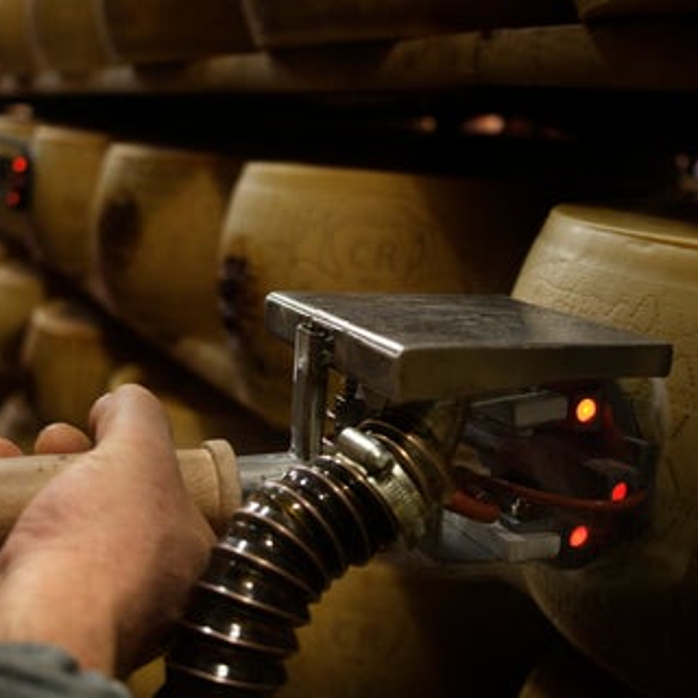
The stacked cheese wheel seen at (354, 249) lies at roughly 1530 mm from the camera.
